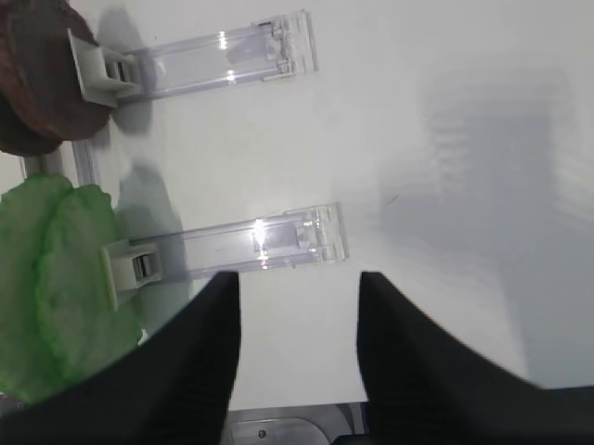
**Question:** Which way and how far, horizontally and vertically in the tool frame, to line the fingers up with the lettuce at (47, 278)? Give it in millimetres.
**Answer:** 121 mm to the left, 45 mm down

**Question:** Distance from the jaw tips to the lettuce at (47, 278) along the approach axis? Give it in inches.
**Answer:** roughly 3 in

